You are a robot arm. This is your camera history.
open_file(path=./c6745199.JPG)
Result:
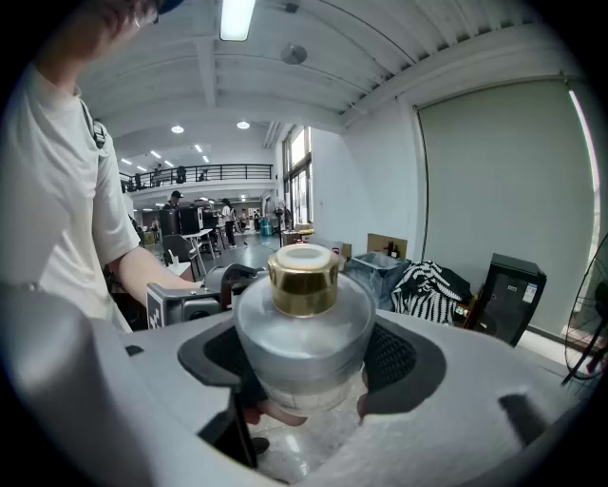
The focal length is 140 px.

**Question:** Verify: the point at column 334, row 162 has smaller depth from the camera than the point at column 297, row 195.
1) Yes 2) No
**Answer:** 1)

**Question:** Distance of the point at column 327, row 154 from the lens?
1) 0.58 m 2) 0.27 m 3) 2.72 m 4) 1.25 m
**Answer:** 3)

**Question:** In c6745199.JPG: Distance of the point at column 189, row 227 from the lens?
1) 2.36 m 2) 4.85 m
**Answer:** 1)

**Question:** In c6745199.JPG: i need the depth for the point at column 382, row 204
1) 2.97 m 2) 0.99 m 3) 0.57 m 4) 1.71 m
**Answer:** 4)

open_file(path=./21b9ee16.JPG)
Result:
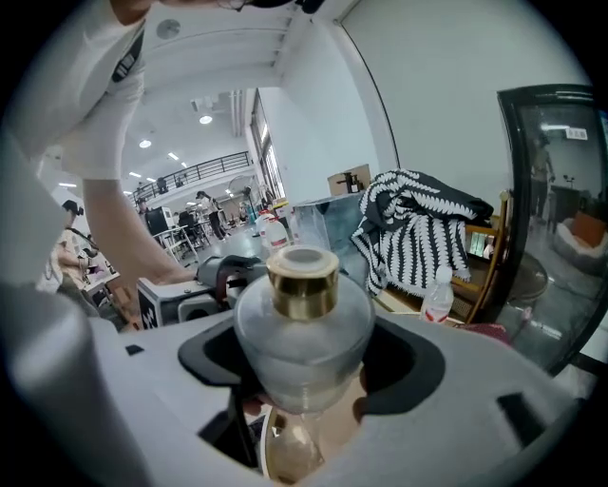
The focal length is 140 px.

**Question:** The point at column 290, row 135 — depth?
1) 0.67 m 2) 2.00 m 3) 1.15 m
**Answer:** 2)

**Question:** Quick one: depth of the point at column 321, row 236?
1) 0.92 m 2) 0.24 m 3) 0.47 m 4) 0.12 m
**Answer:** 1)

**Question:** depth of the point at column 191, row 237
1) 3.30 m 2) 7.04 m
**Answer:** 1)

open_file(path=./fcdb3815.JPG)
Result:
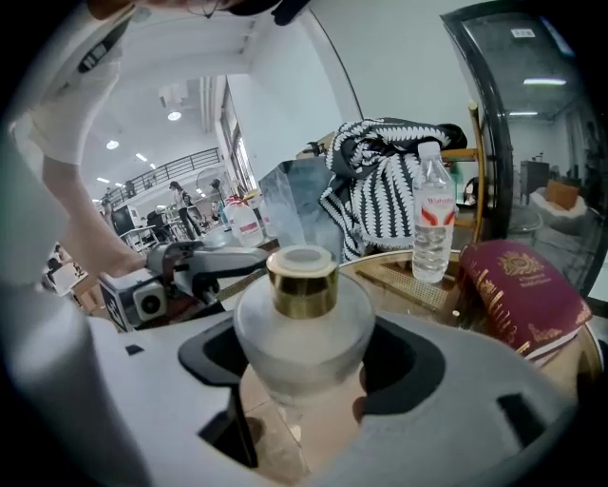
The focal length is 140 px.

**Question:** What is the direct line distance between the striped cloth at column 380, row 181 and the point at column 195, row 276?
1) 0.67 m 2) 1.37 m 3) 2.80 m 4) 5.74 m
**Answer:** 1)

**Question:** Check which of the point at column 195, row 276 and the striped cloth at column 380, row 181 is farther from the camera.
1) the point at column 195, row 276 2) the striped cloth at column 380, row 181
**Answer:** 2)

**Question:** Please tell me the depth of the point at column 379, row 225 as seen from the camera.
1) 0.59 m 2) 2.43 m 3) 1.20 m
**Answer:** 1)

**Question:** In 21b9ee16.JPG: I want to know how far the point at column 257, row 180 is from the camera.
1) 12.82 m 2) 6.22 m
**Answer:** 2)

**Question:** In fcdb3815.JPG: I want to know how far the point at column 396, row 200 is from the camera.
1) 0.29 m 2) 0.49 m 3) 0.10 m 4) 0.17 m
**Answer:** 2)

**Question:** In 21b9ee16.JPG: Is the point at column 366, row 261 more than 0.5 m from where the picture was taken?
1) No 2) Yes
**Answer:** 2)

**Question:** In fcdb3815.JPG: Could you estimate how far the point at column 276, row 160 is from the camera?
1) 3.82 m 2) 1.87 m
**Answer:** 2)

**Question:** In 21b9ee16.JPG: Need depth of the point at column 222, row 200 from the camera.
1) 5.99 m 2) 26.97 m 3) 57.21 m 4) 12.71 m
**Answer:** 1)

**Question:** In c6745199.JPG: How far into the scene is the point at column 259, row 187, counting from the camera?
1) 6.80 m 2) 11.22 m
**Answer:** 1)

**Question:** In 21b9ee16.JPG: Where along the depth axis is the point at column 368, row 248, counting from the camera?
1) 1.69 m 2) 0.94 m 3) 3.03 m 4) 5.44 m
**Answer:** 2)

